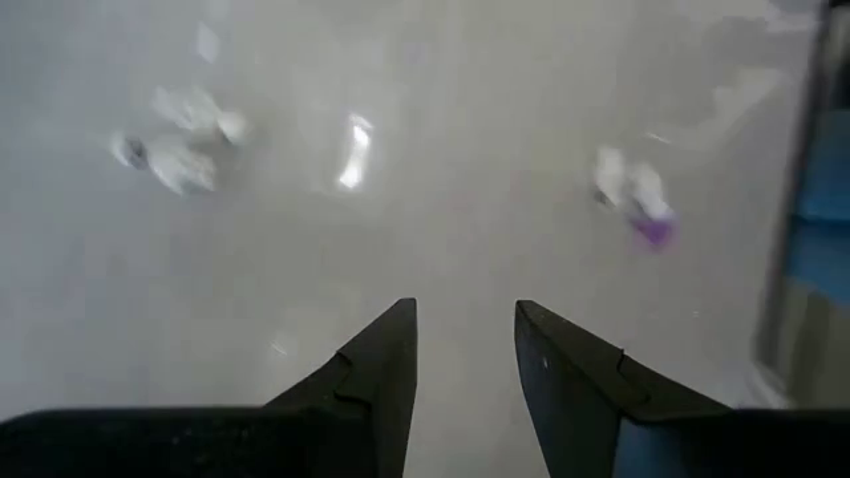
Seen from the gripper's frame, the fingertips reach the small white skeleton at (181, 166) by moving 11.3 centimetres to the left, 2.5 centimetres up and 8.0 centimetres forward.
